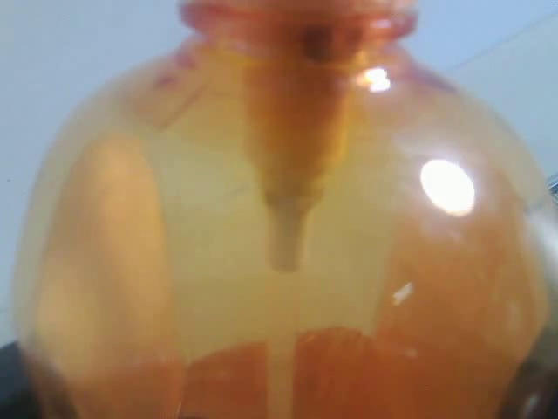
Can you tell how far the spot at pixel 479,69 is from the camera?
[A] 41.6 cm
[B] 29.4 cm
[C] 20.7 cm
[A]
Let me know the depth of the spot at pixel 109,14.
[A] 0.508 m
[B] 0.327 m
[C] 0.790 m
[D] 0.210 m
[B]
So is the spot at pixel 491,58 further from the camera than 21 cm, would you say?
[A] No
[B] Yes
[B]
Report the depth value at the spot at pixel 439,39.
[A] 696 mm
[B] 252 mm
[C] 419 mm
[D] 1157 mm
[C]
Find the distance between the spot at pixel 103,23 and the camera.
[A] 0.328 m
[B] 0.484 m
[A]
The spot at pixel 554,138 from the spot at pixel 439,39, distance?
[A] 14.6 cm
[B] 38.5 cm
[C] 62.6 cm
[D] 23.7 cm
[A]
